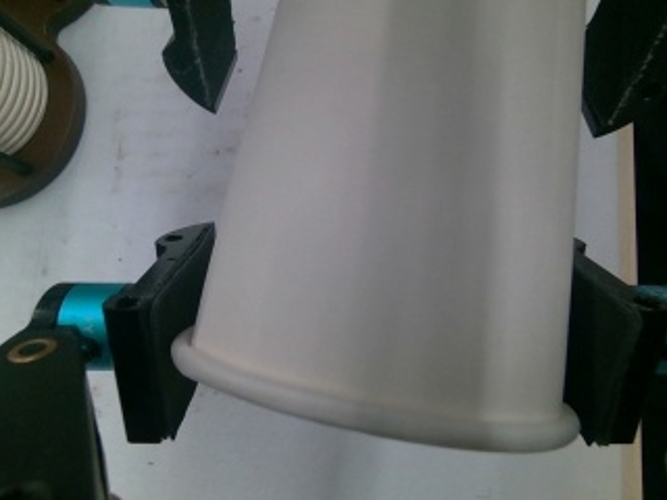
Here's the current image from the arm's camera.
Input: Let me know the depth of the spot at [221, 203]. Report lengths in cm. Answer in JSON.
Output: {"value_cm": 23.8}
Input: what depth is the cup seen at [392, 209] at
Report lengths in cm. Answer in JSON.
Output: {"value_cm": 7.2}
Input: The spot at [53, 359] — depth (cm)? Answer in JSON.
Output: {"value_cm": 6.6}
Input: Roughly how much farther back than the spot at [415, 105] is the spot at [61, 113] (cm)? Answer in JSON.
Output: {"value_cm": 16.6}
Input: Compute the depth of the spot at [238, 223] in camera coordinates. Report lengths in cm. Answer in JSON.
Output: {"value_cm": 8.0}
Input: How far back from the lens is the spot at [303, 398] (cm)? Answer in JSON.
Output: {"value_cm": 6.7}
